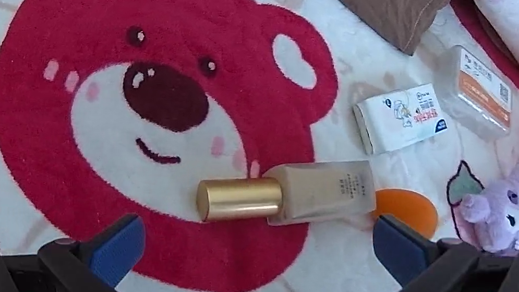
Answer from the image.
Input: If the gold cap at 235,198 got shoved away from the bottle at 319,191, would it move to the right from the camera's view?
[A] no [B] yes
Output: A
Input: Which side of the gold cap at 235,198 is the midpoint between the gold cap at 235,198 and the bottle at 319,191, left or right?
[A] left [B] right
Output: B
